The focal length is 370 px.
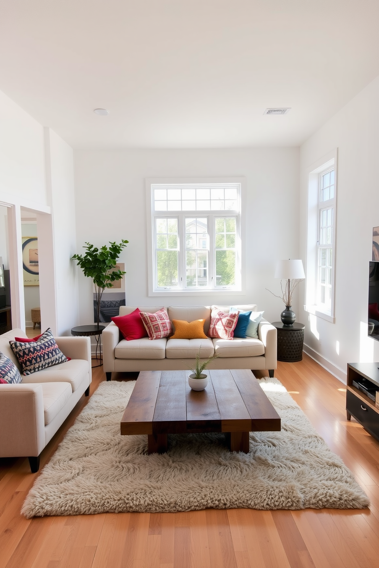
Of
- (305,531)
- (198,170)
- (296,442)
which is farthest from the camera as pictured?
(198,170)

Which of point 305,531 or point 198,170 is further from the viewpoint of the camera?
point 198,170

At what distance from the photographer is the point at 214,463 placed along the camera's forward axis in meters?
2.52

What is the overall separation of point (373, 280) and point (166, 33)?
249cm

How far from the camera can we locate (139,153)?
17.9ft

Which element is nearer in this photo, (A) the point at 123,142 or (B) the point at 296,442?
(B) the point at 296,442

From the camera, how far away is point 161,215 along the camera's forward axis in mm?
5617

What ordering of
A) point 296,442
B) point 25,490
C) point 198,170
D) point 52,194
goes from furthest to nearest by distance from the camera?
point 198,170 → point 52,194 → point 296,442 → point 25,490

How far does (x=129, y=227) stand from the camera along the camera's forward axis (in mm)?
5539

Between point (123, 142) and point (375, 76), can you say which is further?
point (123, 142)

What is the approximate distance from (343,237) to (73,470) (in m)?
3.51

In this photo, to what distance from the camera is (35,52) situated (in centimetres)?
283

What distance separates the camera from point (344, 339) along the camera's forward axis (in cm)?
414

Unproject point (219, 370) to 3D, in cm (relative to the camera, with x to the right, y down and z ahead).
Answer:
(29, 82, 348)

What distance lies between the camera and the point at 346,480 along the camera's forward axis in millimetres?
2305

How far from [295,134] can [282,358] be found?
3.04 meters

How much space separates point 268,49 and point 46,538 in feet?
11.7

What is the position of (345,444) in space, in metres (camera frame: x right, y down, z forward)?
(1.19, 1.22, 2.79)

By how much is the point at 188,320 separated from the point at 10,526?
10.4 feet

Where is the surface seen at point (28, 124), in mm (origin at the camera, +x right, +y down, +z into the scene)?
(-1798, -1781, 4082)

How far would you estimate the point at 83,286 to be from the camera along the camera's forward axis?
5.56 meters

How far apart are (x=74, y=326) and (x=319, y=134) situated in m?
4.30

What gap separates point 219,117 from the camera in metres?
4.25
